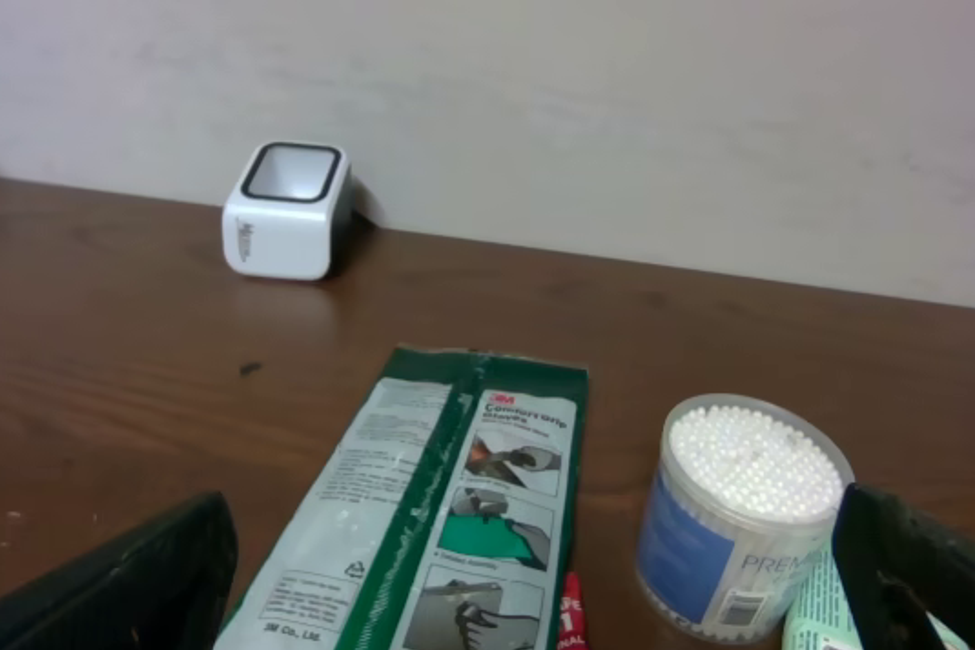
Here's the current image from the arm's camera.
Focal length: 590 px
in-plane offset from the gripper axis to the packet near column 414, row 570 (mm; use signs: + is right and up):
(-49, -133)
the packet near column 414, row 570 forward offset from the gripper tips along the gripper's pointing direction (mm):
117
